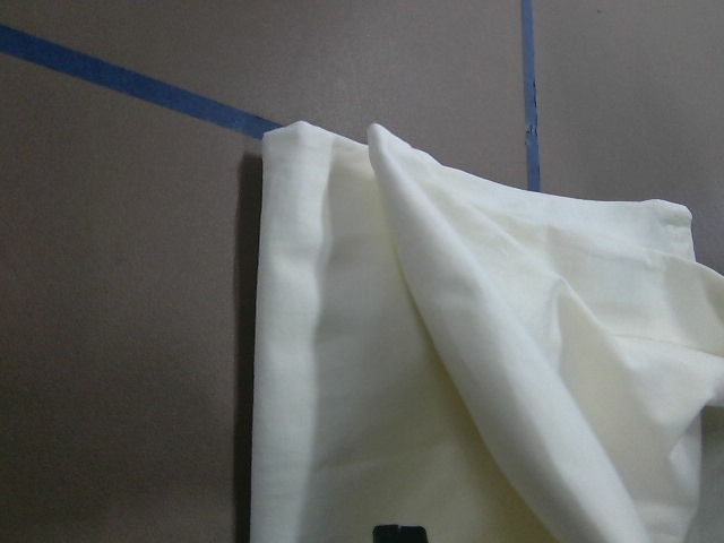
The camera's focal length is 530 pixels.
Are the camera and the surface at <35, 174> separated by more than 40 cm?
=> No
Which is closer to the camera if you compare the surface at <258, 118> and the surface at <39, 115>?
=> surface at <39, 115>
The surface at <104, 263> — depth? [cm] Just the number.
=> 17.4
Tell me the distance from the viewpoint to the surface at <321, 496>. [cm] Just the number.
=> 18.9
